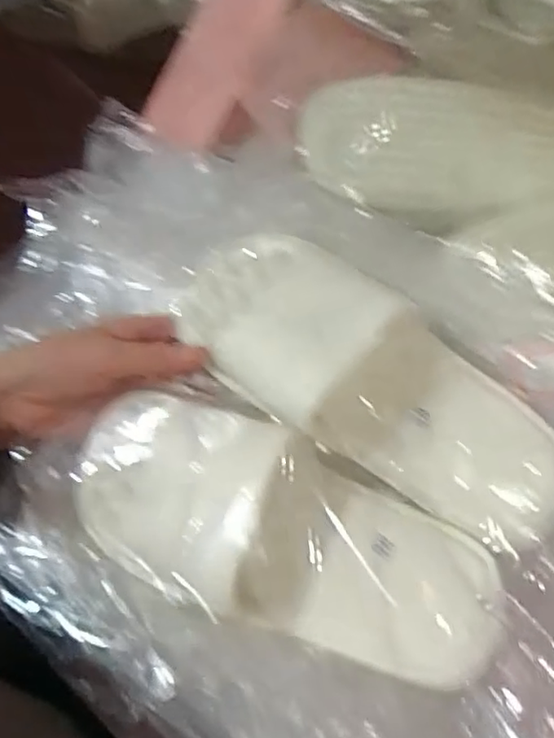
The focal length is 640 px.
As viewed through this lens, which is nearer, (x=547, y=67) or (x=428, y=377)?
(x=428, y=377)

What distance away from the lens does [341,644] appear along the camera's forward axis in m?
0.339

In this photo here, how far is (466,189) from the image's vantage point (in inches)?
16.04

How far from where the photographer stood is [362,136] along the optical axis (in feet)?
1.276

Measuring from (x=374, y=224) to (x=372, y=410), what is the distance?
109 millimetres

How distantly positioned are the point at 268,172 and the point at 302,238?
0.185ft

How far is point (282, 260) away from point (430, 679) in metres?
0.235

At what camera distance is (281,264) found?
0.369 meters

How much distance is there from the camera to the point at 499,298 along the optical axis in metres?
0.357

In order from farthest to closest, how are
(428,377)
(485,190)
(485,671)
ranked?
(485,190), (428,377), (485,671)

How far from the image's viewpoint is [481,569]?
338mm

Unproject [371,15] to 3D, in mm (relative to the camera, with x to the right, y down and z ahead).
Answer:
(61, -227, 404)

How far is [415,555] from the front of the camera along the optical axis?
1.136ft

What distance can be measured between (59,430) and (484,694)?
0.267 metres

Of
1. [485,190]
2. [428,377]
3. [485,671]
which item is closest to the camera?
[485,671]

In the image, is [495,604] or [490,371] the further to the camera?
[490,371]

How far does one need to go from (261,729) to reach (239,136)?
368mm

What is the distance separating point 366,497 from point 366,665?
0.085m

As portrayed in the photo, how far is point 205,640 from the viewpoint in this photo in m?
0.340

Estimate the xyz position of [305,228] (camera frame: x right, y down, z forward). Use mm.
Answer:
(17, -83, 374)

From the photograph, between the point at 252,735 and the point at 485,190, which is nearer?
the point at 252,735

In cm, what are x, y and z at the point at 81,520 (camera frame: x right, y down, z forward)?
(-11.1, 8.6, 36.4)

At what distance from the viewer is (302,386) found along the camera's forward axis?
1.147 feet
